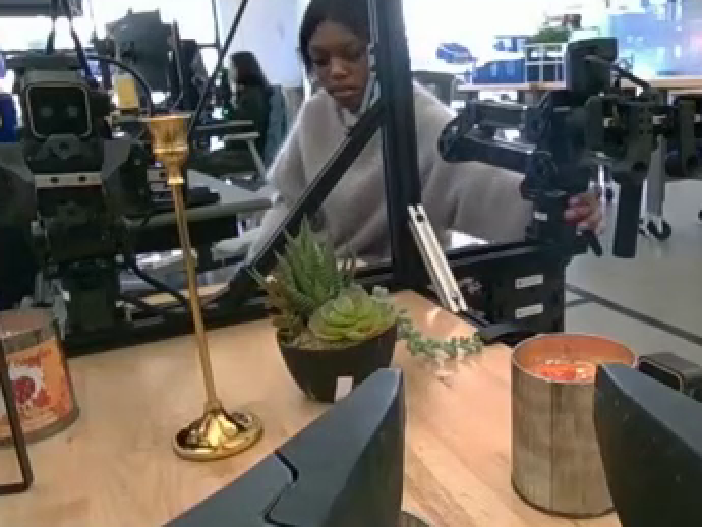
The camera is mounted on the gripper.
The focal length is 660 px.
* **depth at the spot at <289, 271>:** 57 cm
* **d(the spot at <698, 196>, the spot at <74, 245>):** 441 cm
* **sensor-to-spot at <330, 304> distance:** 56 cm
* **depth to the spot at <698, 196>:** 421 cm
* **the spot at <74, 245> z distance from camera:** 70 cm
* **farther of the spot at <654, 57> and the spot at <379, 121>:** the spot at <654, 57>
